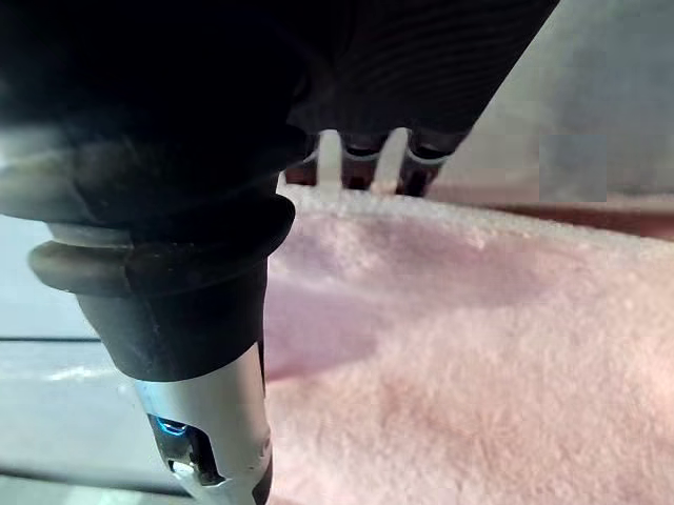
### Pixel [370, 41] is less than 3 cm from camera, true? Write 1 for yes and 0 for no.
0

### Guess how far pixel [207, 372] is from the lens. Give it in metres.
0.070 m

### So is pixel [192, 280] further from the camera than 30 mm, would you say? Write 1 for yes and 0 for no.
1

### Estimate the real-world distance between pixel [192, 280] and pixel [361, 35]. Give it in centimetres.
6.5 cm

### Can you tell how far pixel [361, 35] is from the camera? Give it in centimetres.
7.2 cm

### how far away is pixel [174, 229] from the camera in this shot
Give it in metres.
0.051 m

